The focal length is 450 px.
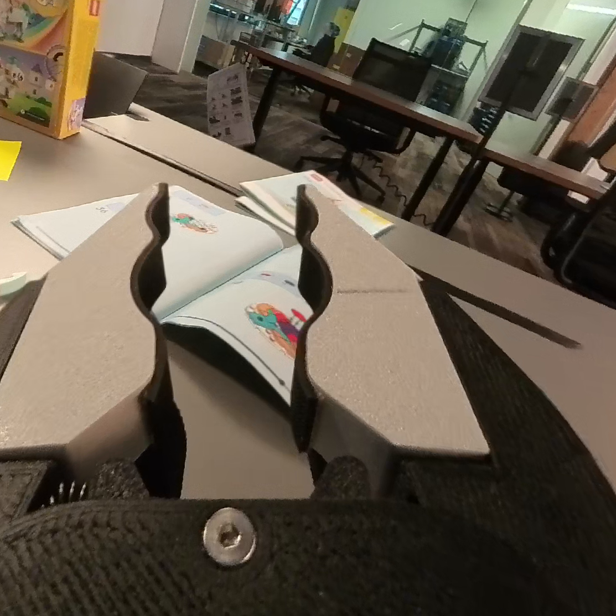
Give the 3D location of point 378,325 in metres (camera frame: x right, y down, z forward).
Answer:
(0.012, 0.003, 0.088)

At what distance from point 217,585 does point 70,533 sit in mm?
18

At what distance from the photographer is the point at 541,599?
5.6 centimetres

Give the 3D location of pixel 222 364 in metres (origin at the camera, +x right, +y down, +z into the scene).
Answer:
(-0.048, 0.029, 0.244)

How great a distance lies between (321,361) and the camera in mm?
80

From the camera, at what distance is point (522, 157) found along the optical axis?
223.1 cm

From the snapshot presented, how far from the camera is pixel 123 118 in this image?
20.18 inches

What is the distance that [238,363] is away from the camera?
249 millimetres

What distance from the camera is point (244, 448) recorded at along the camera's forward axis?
209 mm

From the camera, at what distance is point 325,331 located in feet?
0.280

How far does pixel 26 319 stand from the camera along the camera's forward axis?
0.078 meters

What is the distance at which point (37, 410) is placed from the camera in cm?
6.6

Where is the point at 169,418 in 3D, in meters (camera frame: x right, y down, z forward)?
(-0.063, 0.048, 0.201)
